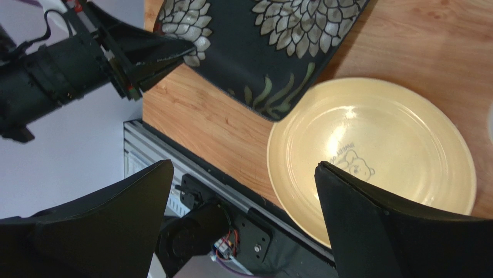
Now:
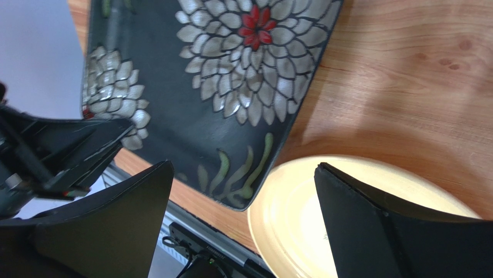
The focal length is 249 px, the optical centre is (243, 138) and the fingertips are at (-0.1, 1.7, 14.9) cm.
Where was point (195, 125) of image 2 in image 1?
[249, 54]
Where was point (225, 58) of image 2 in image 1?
[287, 4]
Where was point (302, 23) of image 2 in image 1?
out of view
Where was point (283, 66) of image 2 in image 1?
[333, 14]
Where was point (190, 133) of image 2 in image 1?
[243, 60]
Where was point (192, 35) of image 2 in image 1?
out of view
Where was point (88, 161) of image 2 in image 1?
[158, 64]
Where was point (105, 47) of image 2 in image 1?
out of view
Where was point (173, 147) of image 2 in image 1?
[226, 69]
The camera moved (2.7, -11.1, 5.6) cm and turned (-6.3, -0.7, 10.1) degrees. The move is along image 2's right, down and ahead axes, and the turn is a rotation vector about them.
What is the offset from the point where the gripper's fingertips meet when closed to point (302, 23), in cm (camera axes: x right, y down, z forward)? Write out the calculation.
In image 1: out of view, so can't triangulate
Depth: about 16.3 cm
Right of the camera = (x - centre x) * depth / focal length = (302 - 243) * 16.3 / 249 = 3.9 cm
Down from the camera = (y - centre y) * depth / focal length = (23 - 138) * 16.3 / 249 = -7.5 cm
From the fingertips = (right, down, depth) - fingertips = (3.9, -7.5, 16.3) - (-0.1, 1.7, 14.9) = (4.0, -9.2, 1.4) cm
Would the fingertips close on that exact spot? no
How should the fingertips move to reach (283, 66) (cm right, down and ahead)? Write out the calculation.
In image 1: (333, 14)
Lens distortion: small
Corrected for the turn = (333, 14) rotated by (6.3, 0.7, -10.1) degrees = (315, -38)
Disparity in y = -38 - 66 = -104 px
Pixels from centre = -38 - 138 = -176 px
Depth = (focal length * move down - pixels from centre * move ahead) / disparity = (249 * (-11.1) - (-176) * 5.6) / (-104) = (-2763.9 - (-985.6)) / (-104) = -1778.3 / (-104) = 17.1 cm
Right of the camera = (x - centre x) * depth / focal length = (283 - 243) * 17.1 / 249 = 2.7 cm
Down from the camera = (y - centre y) * depth / focal length = (66 - 138) * 17.1 / 249 = -4.9 cm
From the fingertips = (right, down, depth) - fingertips = (2.7, -4.9, 17.1) - (-0.1, 1.7, 14.9) = (2.8, -6.6, 2.2) cm
Would the fingertips close on that exact spot? no
